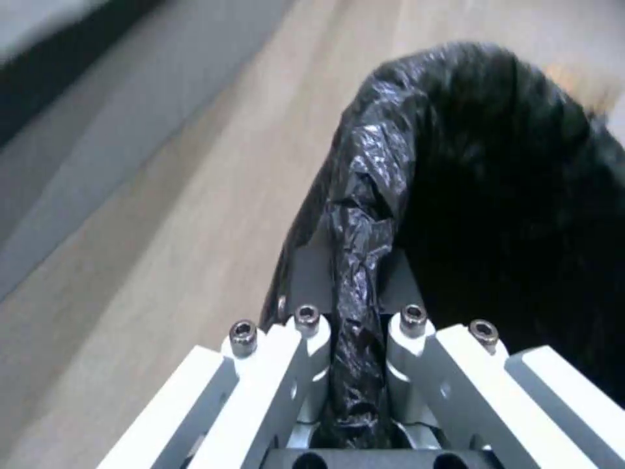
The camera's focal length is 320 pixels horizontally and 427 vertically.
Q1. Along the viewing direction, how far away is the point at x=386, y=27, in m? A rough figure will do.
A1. ~1.04 m.

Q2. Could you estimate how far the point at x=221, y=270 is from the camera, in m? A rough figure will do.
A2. ~0.51 m.

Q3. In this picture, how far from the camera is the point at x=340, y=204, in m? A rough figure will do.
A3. ~0.11 m.

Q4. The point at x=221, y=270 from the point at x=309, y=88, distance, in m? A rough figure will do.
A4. ~0.46 m.

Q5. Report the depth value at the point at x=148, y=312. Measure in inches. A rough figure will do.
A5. ~18 in.

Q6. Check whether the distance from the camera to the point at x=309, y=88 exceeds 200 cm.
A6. No.

